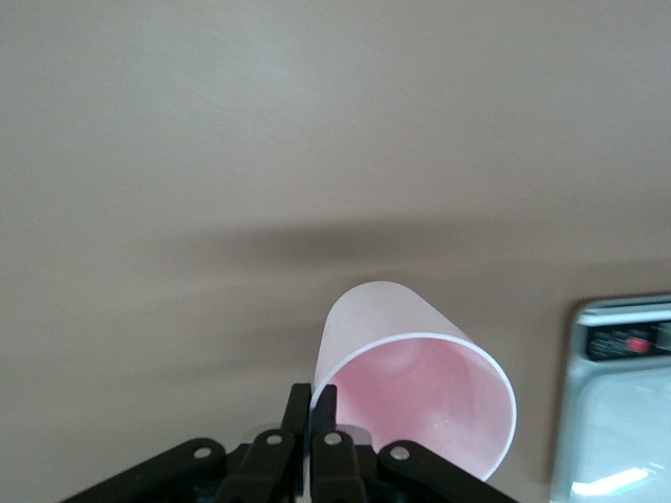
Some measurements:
what depth is point 578,447 at
=> 318 millimeters.
Between the pink cup at 414,393 and point 116,104, which is further from where the shot was taken?
=> Point 116,104.
How much distance separates the camera from point 562,191?
=> 296 millimeters.
What's the z-distance of point 352,329 from the camera?
=> 162 millimeters.
